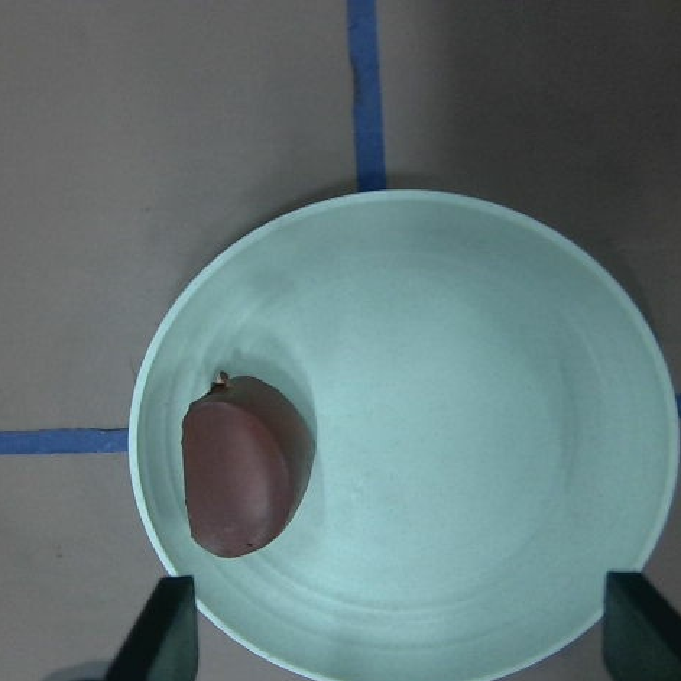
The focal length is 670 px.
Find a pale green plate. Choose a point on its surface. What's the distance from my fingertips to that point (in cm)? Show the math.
Where the fingertips would meet: at (395, 589), depth ≈ 16.0 cm
Pale green plate: at (479, 383), depth ≈ 25.7 cm
Forward = object depth - fingertip depth = 25.7 - 16.0 = 9.7 cm
Right of the fingertips ≈ 3.9 cm
Down from the fingertips ≈ -4.4 cm
Total distance = √(forward² + right² + down²) = √(9.7² + 3.9² + (-4.4)²) = 11.3 cm
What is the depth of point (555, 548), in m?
0.270
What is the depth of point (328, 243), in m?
0.237
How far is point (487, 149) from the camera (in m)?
0.237
